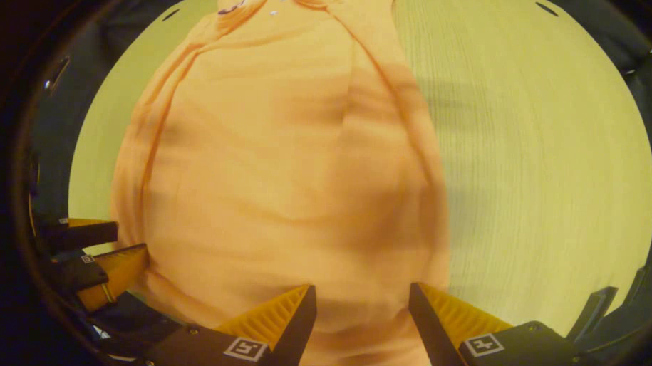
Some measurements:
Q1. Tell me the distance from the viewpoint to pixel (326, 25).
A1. 16.6 centimetres.

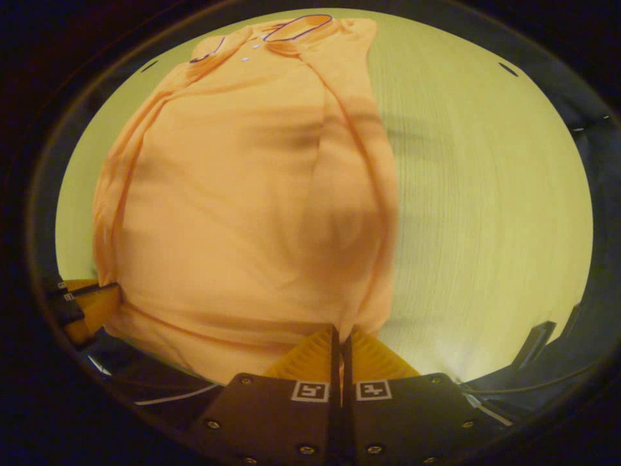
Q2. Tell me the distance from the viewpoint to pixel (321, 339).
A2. 11.0 centimetres.

